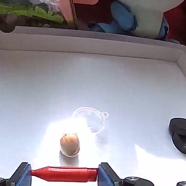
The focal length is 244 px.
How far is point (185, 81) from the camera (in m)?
0.325
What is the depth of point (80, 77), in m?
0.287
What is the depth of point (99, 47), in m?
0.320
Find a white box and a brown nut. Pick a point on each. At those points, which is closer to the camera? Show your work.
White box: pixel (77, 41), depth ~ 31.1 cm
Brown nut: pixel (70, 144), depth ~ 20.5 cm
Comparison: 20.5 < 31.1
Closer to the camera: brown nut
